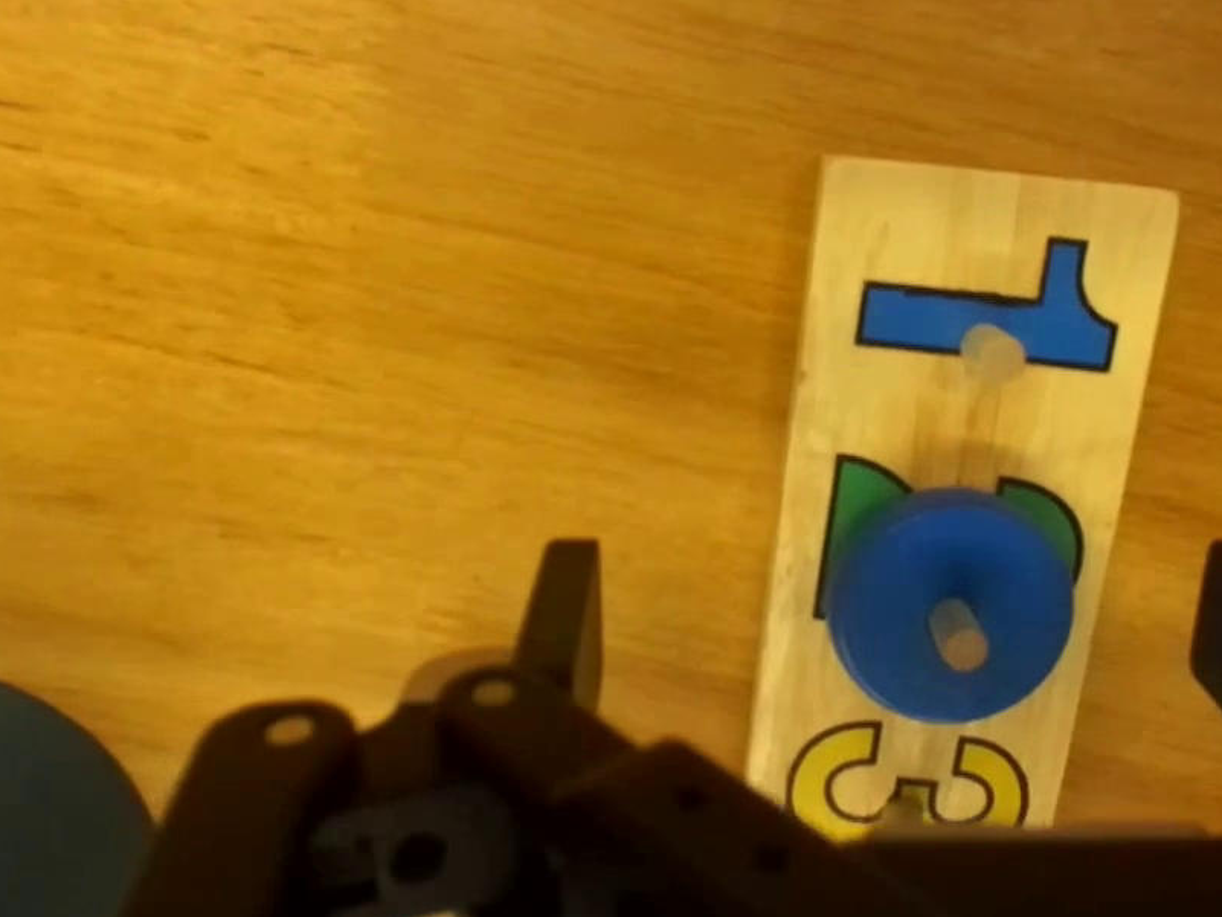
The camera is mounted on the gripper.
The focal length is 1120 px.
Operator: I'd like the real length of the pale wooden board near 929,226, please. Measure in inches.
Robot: About 4.0in.
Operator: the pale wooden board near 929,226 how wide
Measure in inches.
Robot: About 2.1in.
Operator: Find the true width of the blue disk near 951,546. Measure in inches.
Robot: About 1.5in.
